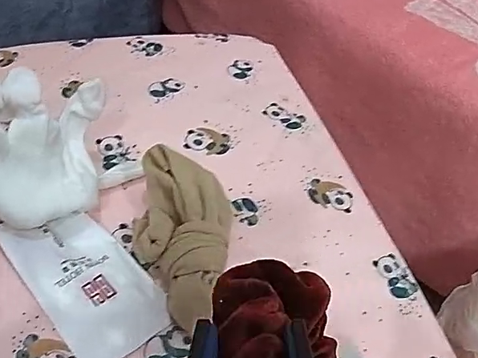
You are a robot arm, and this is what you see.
Compared with the bunched white glove, does the knotted tan stocking have more room between it and the photo's bottom edge? No.
Towing the flat white printed packet near (91,300) and the dark red velvet scrunchie away from the lens together, is the flat white printed packet near (91,300) the trailing one? No.
On the horizontal interval spanning the centers of the dark red velvet scrunchie and the bunched white glove, which end, right or left, is the bunched white glove at? Left.
If every pixel's x is replaced by the image width minus x, which side of the dark red velvet scrunchie does the knotted tan stocking land on, right or left? Right.
Sweeping sideways from the photo's centre, which direction gets you to the edge without ever passing the bunched white glove, left or right? Right.
Would a robot be mistaken if it reported that the flat white printed packet near (91,300) appears right of the knotted tan stocking in the camera image? Yes.
